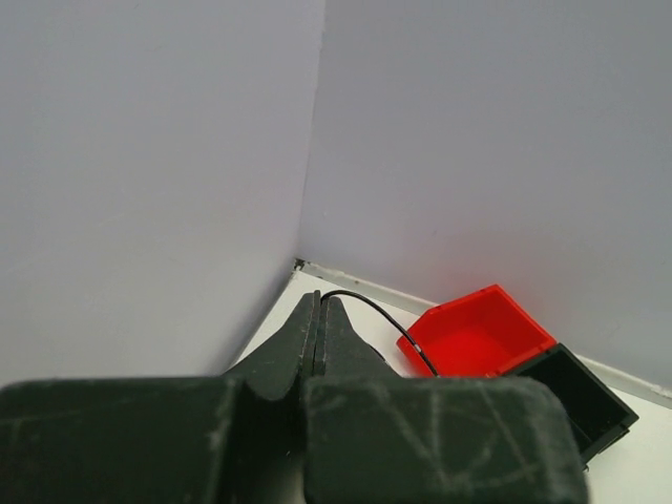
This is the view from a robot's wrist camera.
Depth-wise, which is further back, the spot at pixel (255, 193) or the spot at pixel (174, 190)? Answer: spot at pixel (255, 193)
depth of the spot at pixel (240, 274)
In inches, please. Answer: 20.1
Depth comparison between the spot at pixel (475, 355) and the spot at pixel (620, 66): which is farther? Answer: spot at pixel (475, 355)
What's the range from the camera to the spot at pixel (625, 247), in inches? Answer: 21.1
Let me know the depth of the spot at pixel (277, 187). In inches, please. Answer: 20.9
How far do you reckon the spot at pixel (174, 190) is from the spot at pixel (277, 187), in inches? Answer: 8.7
